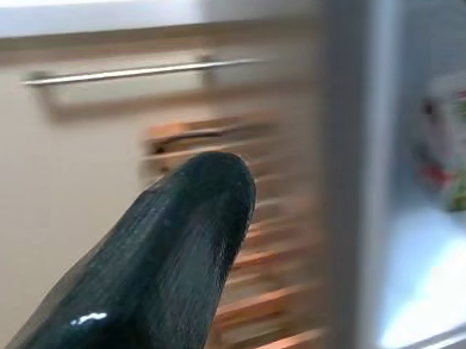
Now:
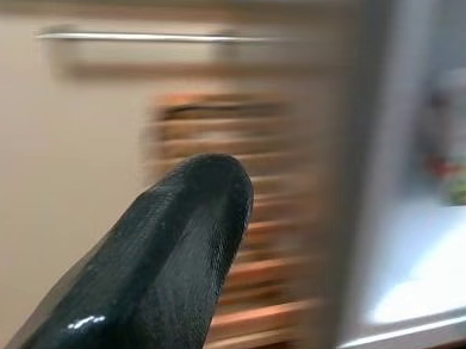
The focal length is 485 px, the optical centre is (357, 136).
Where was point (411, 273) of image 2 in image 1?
[419, 288]
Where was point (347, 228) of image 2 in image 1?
[350, 256]
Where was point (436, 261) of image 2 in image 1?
[442, 272]
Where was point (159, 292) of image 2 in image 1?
on the gripper
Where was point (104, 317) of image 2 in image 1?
on the gripper
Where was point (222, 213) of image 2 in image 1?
on the gripper
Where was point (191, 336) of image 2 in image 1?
on the gripper
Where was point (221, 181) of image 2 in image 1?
on the gripper
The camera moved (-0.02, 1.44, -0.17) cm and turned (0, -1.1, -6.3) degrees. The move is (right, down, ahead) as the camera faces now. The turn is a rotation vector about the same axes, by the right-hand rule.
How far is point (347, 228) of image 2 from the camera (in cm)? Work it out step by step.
Same point in image 1: (350, 256)
Lens distortion: small
With the camera's turn undone = (350, 256) rotated by (0, 1.1, 6.3) degrees = (346, 255)
Parallax in y = 255 - 228 = 27 px
Pixels from centre = 255 - 136 = 119 px
Depth = (focal length * move down - pixels from centre * move ahead) / parallax = (485 * 1.44 - 119 * (-0.17)) / 27 = (698.4 - (-20.23)) / 27 = 718.63 / 27 = 26.6 cm
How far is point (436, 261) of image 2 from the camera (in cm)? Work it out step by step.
Same point in image 1: (442, 272)
Lens distortion: small
With the camera's turn undone = (442, 272) rotated by (0, 1.1, 6.3) degrees = (436, 281)
Parallax in y = 281 - 261 = 20 px
Pixels from centre = 281 - 136 = 145 px
Depth = (focal length * move down - pixels from centre * move ahead) / parallax = (485 * 1.44 - 145 * (-0.17)) / 20 = (698.4 - (-24.65)) / 20 = 723.05 / 20 = 36.2 cm
